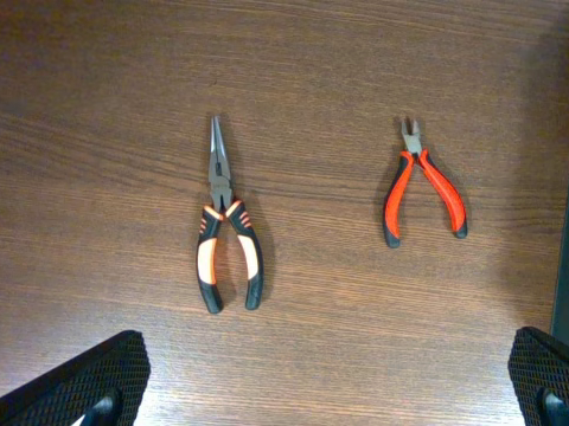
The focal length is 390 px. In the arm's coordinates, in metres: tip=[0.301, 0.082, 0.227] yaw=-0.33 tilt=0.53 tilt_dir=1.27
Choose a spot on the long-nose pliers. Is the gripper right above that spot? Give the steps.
Long-nose pliers: at (227, 207)
Spot straight below the gripper: (333, 272)
Gap right in the image ≈ -0.089 m
Gap up in the image ≈ 0.054 m
Image right, in the arm's axes = (cos(yaw), sin(yaw)) = (cos(-0.33), sin(-0.33)) = (0.946, -0.324)
Image up, in the arm's axes = (-sin(yaw), cos(yaw)) = (0.324, 0.946)
Move = gap right × image right + gap up × image up = -0.089 × (0.946, -0.324) + 0.054 × (0.324, 0.946) = (-0.067, 0.080) m
New position = tip + move = (0.301, 0.082) + (-0.067, 0.080) = (0.234, 0.162) m
Distance to move = √((-0.067)² + 0.080²) = 0.104 m
Lined up (within 0.02 m)? 0.104 ≥ 0.02, so no
